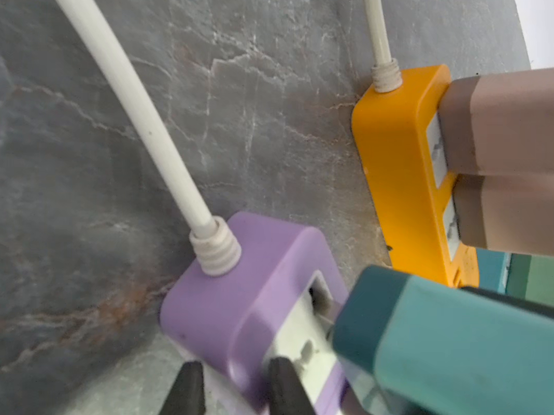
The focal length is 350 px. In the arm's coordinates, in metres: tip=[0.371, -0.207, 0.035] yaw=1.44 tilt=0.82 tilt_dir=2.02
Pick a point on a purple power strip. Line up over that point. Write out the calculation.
Purple power strip: pixel (223, 315)
Where the gripper would land: (224, 384)
Offset right in the image ~ -0.001 m
Offset up in the image ~ 0.018 m
Image right, in the arm's axes = (cos(yaw), sin(yaw)) = (cos(1.44), sin(1.44)) = (0.130, 0.991)
Image up, in the arm's axes = (-sin(yaw), cos(yaw)) = (-0.991, 0.130)
Move = offset right * image right + offset up * image up = -0.001 * (0.130, 0.991) + 0.018 * (-0.991, 0.130) = (-0.018, 0.001) m
Target = tip + move = (0.371, -0.207) + (-0.018, 0.001) = (0.353, -0.206) m
Distance to move = sqrt((-0.018)**2 + 0.001**2) = 0.018 m
Lined up to begin with (within 0.02 m)? 0.018 < 0.02, so yes
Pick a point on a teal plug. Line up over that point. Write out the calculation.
Teal plug: pixel (482, 361)
Where the gripper would land: (224, 384)
Offset right in the image ~ 0.023 m
Offset up in the image ~ 0.018 m
Image right, in the arm's axes = (cos(yaw), sin(yaw)) = (cos(1.44), sin(1.44)) = (0.130, 0.991)
Image up, in the arm's axes = (-sin(yaw), cos(yaw)) = (-0.991, 0.130)
Move = offset right * image right + offset up * image up = 0.023 * (0.130, 0.991) + 0.018 * (-0.991, 0.130) = (-0.015, 0.025) m
Target = tip + move = (0.371, -0.207) + (-0.015, 0.025) = (0.356, -0.182) m
Distance to move = sqrt((-0.015)**2 + 0.025**2) = 0.029 m
Lined up to begin with (within 0.02 m)? 0.029 >= 0.02, so no
